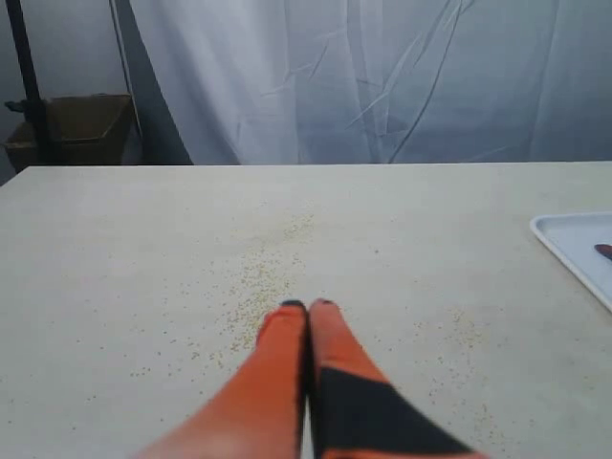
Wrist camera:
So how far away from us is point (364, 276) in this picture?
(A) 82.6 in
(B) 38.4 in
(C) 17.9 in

C

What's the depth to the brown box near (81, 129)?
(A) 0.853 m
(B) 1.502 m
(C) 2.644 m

A

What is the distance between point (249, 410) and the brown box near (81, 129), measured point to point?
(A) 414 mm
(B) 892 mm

B

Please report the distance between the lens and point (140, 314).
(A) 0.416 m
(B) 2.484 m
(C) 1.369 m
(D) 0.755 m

A

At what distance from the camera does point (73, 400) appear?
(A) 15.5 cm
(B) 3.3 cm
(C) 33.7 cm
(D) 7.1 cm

C

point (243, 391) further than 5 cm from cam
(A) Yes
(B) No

A

